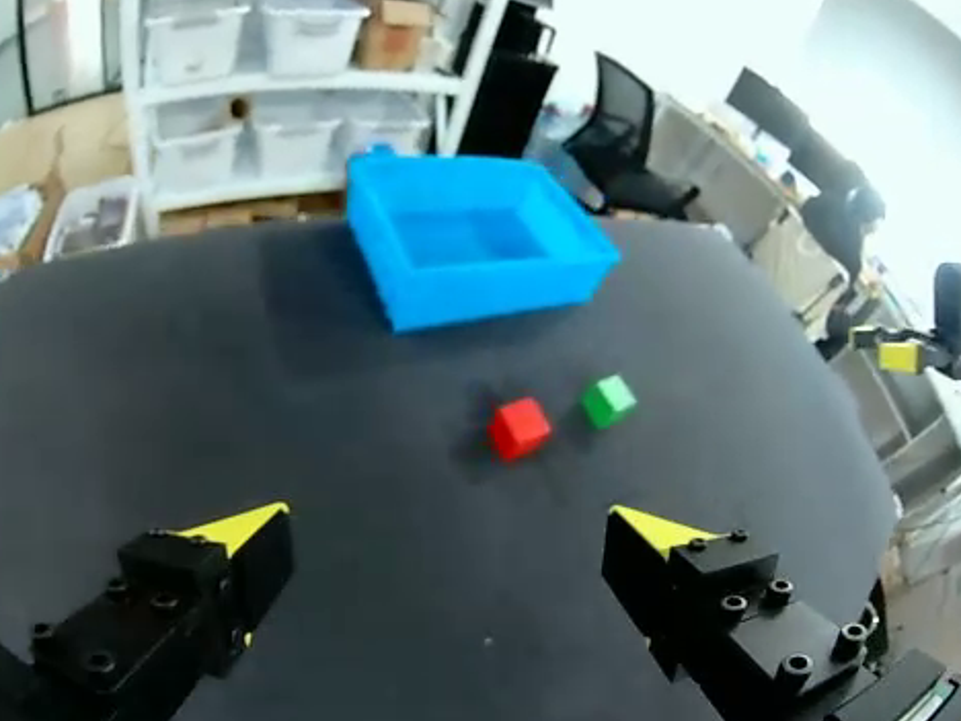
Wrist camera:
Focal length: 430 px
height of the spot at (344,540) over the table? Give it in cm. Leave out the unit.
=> 0.0
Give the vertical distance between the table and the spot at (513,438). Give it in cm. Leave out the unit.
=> 2.3
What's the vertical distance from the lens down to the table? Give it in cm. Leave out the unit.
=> 27.0
